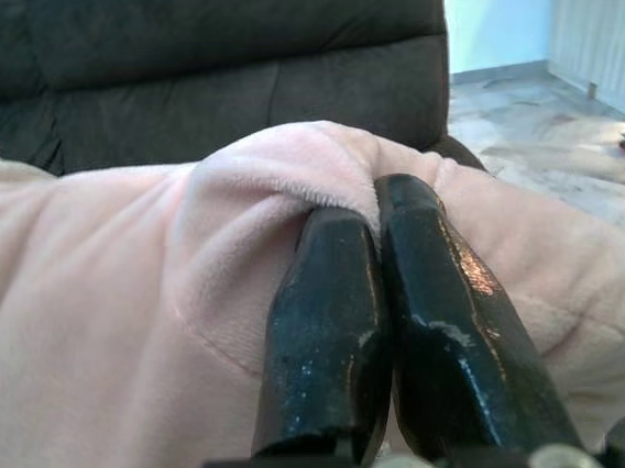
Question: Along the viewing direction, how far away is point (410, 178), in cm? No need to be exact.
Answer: The distance between the lens and point (410, 178) is 9 cm.

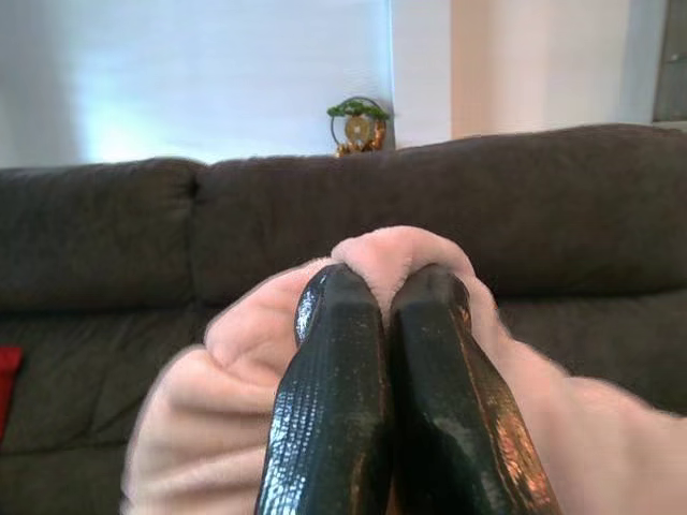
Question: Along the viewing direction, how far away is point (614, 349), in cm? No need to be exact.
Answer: The distance between the lens and point (614, 349) is 54 cm.

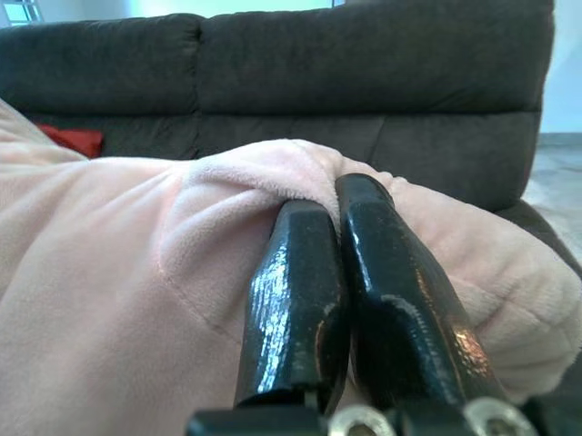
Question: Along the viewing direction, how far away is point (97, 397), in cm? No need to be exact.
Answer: The distance between the lens and point (97, 397) is 9 cm.

